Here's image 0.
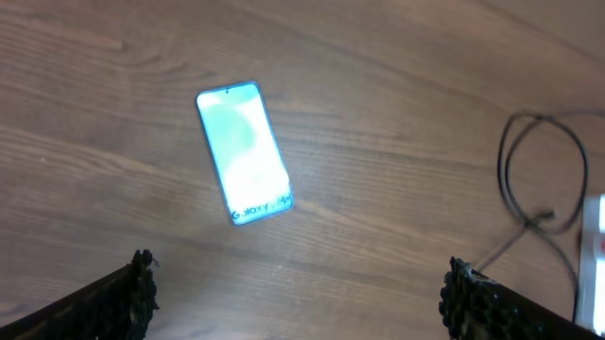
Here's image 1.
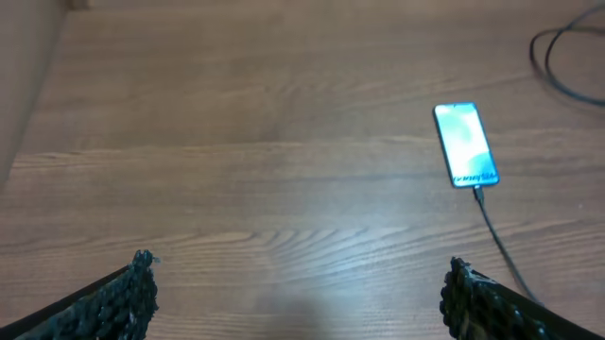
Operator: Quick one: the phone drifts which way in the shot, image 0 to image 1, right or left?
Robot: right
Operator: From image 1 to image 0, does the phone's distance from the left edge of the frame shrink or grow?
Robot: shrink
